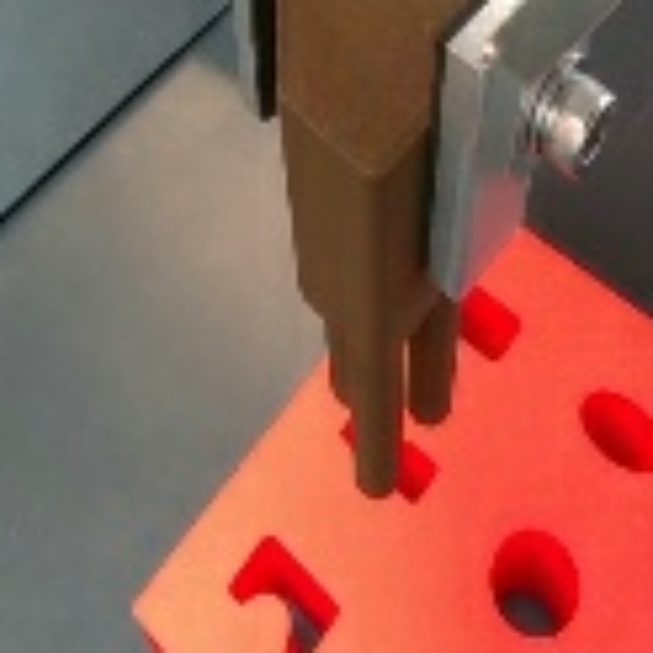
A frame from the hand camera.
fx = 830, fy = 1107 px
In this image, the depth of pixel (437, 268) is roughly 132 mm.
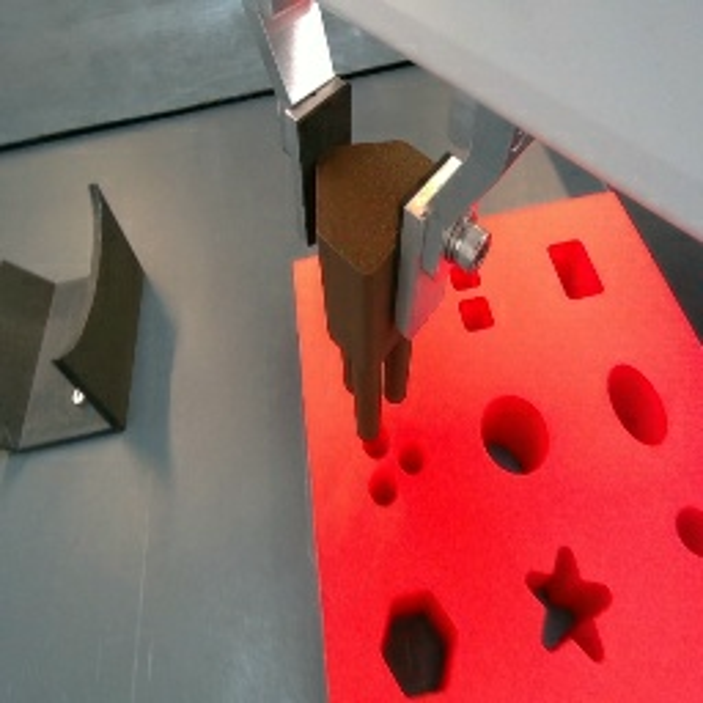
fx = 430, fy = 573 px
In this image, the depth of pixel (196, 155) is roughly 438 mm.
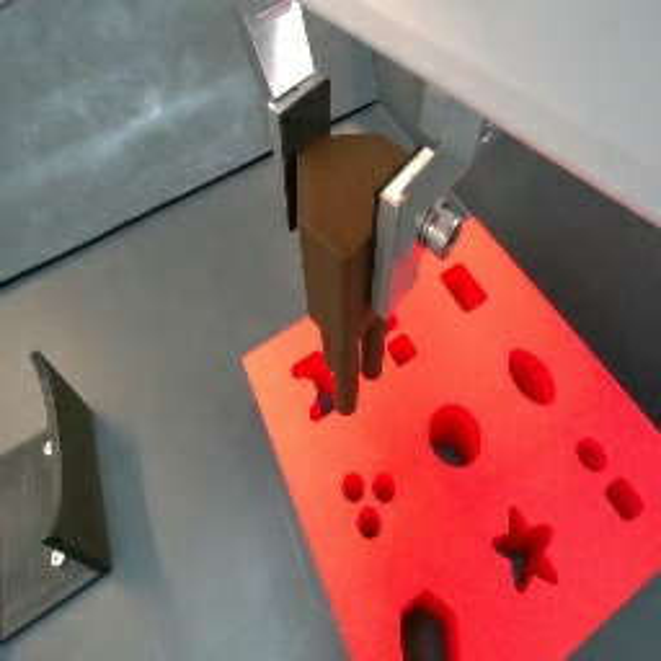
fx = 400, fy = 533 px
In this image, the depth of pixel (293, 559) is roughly 296 mm.
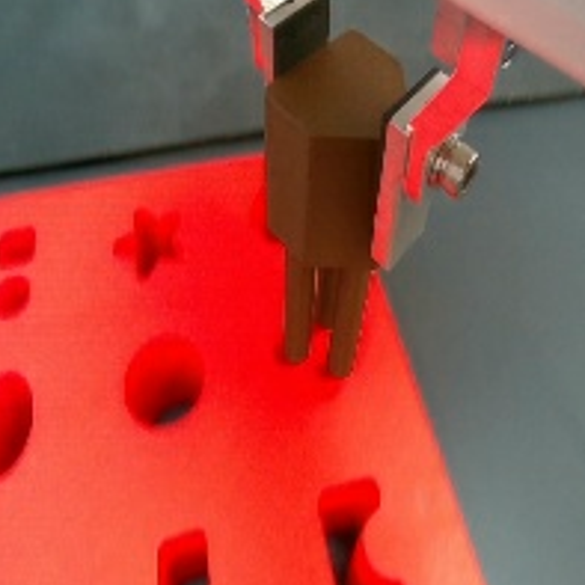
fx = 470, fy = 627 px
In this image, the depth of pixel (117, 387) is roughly 211 mm.
